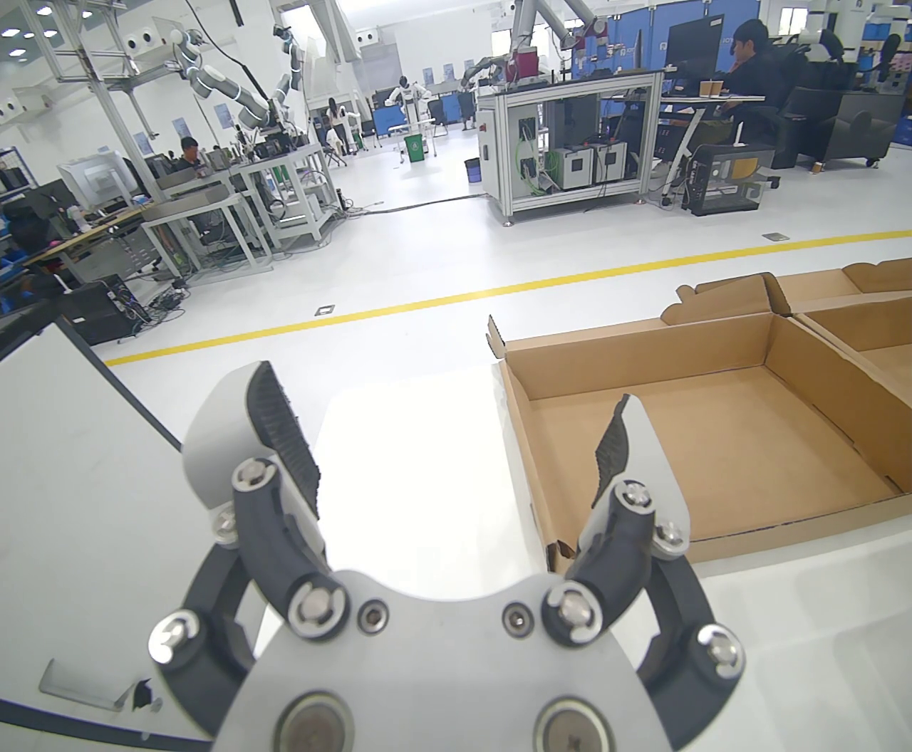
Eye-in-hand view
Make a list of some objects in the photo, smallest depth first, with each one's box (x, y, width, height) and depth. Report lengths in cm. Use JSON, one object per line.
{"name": "open cardboard box", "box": [488, 305, 424, 266], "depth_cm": 31.7}
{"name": "black computer monitor", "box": [665, 14, 59, 67], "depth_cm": 212.0}
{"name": "white metal workbench", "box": [477, 70, 187, 154], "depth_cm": 233.7}
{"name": "black computer tower", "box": [683, 145, 91, 71], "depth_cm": 236.3}
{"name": "black computer tower", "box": [56, 275, 92, 70], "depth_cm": 242.4}
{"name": "blue partition panel", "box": [611, 8, 39, 62], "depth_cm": 247.9}
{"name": "white metal workbench", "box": [142, 193, 131, 93], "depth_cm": 336.1}
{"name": "black computer monitor", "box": [145, 154, 29, 25], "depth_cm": 341.7}
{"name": "white metal workbench", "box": [231, 143, 106, 106], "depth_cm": 374.7}
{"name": "blue bin", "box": [465, 157, 17, 27], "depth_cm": 425.0}
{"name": "green trash bin", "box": [404, 134, 21, 29], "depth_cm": 577.3}
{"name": "blue partition panel", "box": [373, 106, 33, 30], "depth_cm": 582.9}

